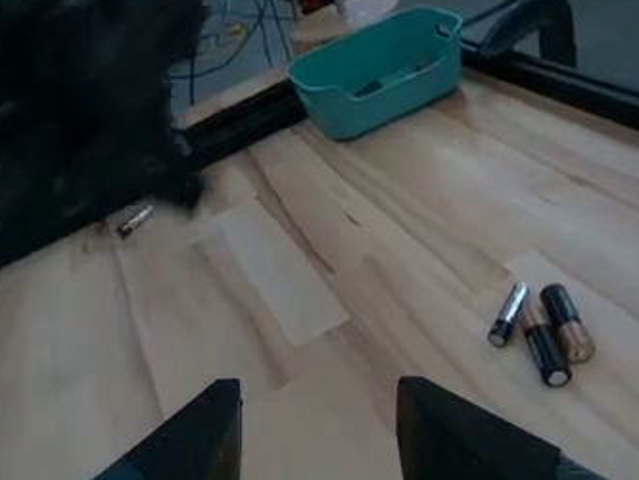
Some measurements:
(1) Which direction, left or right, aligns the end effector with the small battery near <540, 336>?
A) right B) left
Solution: A) right
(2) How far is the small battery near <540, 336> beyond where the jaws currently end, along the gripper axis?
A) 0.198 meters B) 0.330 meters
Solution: A) 0.198 meters
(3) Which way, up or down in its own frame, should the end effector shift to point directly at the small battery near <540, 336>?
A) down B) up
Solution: A) down
